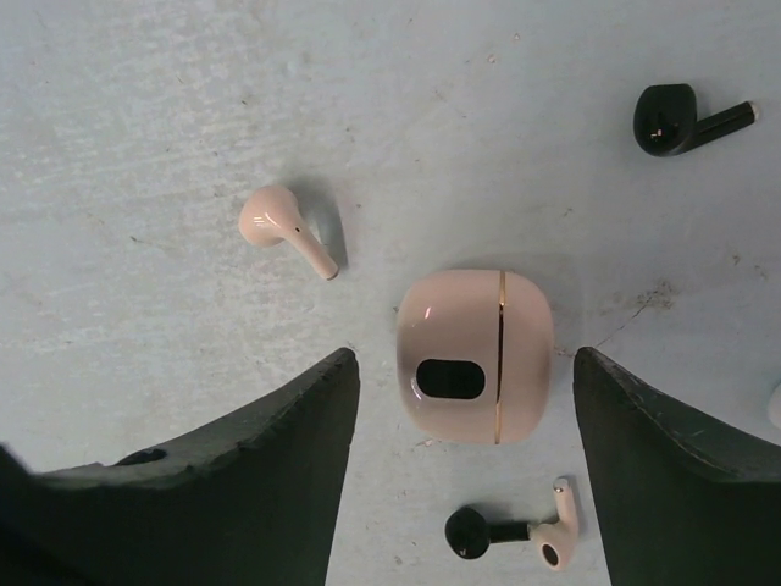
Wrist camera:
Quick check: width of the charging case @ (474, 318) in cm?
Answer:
To fit around the charging case @ (474, 318), the fingers should spread 4.2 cm.
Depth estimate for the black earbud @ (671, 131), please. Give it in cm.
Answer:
The estimated depth of the black earbud @ (671, 131) from the camera is 13.1 cm.
